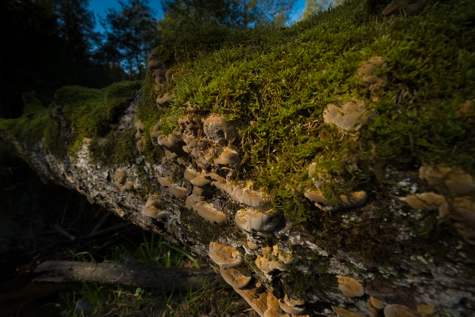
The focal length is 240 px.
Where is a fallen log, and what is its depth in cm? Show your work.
Pixel: (126, 274)
Edge pixels: (33, 271), (224, 281)
Size in pixels = sqrt((224 - 33)^2 + (281 - 271)^2) = 191 px
Physical size: about 74.8 cm
Distance from the camera = focal length * physical size / size in pixels = 240 * 74.8 / 191 = 94.0 cm
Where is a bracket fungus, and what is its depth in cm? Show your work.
Pixel: (344, 199)
Edge pixels: (305, 196), (366, 199)
Size in pixels = sqrt((366 - 305)^2 + (199 - 196)^2) = 61 px
Physical size: about 8.7 cm
Distance from the camera = focal length * physical size / size in pixels = 240 * 8.7 / 61 = 34.2 cm
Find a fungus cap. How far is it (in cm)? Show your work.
Pixel: (347, 115)
Edge pixels: (323, 114), (373, 116)
Size in pixels = sqrt((373 - 323)^2 + (116 - 114)^2) = 50 px
Physical size: about 6.8 cm
Distance from the camera = focal length * physical size / size in pixels = 240 * 6.8 / 50 = 32.6 cm
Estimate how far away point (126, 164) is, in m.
0.71
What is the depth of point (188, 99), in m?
0.48
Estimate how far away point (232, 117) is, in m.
0.42
